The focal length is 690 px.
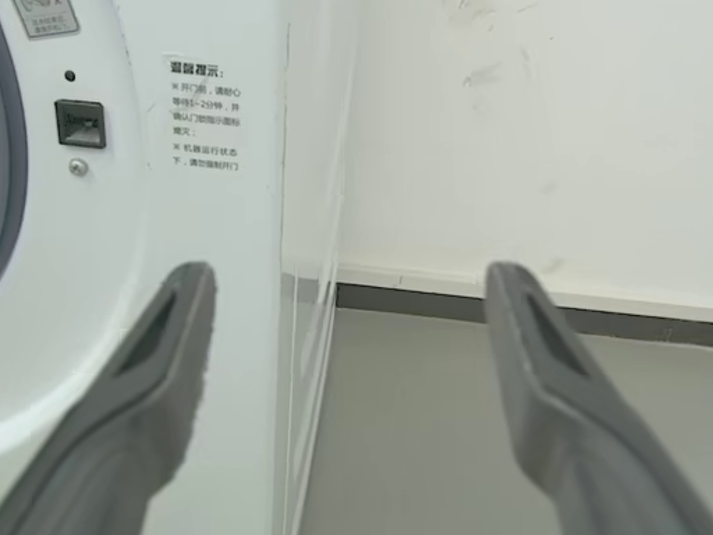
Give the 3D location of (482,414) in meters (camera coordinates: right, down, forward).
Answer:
(0.160, 0.186, 0.890)

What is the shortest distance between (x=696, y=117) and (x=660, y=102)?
5.3 centimetres

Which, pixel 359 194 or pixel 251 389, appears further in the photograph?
pixel 359 194

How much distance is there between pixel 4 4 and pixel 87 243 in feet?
0.394

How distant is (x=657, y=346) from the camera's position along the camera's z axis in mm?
1043

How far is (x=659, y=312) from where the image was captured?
1.014 meters

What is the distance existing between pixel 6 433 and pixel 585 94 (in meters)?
0.768

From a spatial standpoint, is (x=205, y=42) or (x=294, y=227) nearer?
(x=205, y=42)

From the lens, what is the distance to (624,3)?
83.2 cm

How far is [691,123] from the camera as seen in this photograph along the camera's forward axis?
89.5cm

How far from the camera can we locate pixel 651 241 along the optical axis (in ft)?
3.211

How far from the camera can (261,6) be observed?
26.9cm

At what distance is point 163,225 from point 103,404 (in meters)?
0.250

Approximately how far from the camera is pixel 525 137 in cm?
92.4

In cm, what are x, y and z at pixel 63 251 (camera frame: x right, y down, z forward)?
(-15.5, -0.9, 35.9)

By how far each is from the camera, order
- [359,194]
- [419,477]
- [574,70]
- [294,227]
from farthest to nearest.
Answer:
[359,194] → [574,70] → [419,477] → [294,227]

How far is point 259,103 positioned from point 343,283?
2.485 feet

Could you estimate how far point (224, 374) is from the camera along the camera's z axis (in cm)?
36.4

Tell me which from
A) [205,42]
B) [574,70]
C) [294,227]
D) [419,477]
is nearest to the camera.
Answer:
[205,42]

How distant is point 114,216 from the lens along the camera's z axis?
1.124ft

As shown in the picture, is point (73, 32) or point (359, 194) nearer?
point (73, 32)

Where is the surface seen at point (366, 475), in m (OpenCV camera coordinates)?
(0.011, 0.235, 0.788)

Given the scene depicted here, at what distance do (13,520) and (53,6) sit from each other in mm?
284
